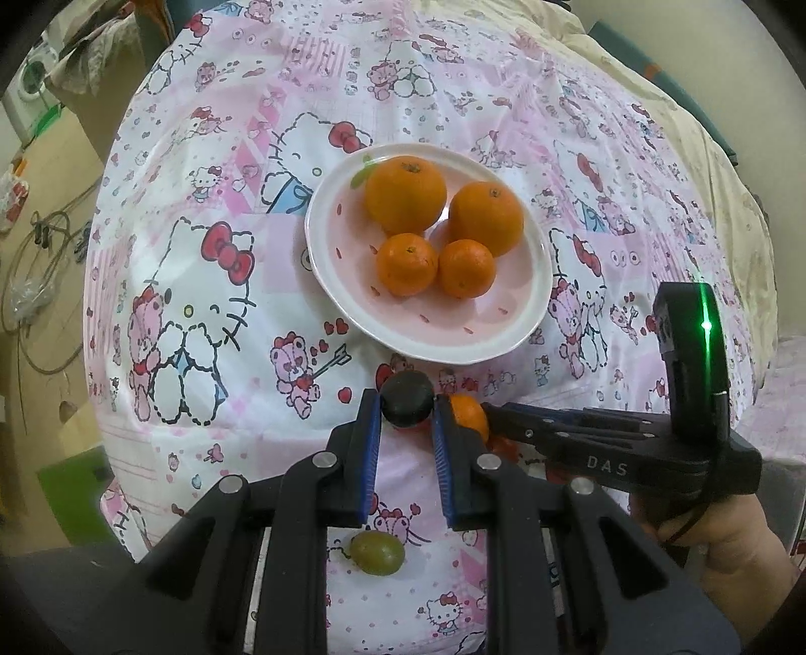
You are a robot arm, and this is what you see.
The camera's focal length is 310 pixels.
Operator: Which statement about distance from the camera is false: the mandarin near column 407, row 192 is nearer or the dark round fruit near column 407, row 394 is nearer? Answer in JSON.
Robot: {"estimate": "the mandarin is nearer"}
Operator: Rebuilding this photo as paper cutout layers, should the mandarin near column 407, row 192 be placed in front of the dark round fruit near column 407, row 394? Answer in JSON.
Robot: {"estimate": "no"}
